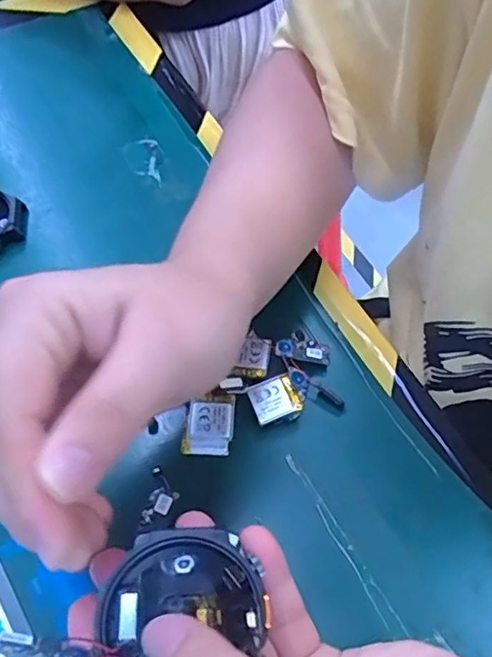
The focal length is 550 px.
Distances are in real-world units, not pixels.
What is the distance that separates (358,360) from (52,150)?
25.0cm

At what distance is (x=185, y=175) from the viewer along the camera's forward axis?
1.259 feet

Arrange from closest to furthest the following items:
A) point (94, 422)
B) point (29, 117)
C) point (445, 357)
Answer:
1. point (94, 422)
2. point (445, 357)
3. point (29, 117)

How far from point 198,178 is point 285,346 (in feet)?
0.501

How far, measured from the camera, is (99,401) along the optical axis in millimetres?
154

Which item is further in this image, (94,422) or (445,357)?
(445,357)

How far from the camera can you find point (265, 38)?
26.72 inches

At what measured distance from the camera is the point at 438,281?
0.275 metres

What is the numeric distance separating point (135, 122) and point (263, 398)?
0.233m

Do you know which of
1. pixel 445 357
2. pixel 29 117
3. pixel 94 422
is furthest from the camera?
pixel 29 117

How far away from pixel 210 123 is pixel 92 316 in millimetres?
272

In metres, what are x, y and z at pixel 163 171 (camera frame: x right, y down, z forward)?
(-0.052, -0.099, 0.382)

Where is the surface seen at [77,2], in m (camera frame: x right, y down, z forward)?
(-0.134, -0.258, 0.497)

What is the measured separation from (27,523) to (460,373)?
0.217 metres

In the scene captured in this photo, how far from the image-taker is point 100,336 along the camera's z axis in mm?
174

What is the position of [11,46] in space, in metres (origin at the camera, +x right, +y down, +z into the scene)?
(-0.175, -0.208, 0.462)

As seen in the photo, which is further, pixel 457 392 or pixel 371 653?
pixel 457 392

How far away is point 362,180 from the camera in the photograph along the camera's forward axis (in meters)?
0.337

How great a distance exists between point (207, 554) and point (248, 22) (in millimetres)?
639

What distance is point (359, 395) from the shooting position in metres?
0.281

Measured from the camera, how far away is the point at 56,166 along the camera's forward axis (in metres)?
0.386

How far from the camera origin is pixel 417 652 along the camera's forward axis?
0.526 ft
